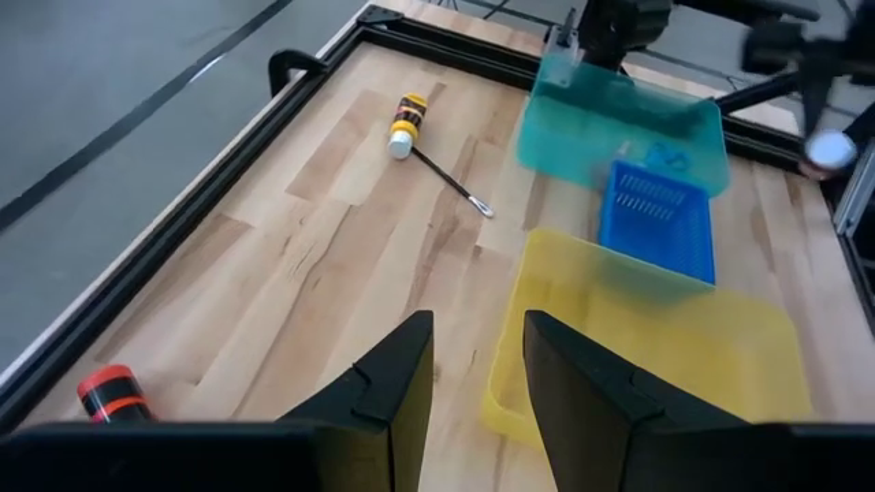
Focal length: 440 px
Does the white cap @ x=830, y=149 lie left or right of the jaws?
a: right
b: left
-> a
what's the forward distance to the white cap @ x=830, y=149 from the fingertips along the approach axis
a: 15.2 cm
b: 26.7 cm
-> b
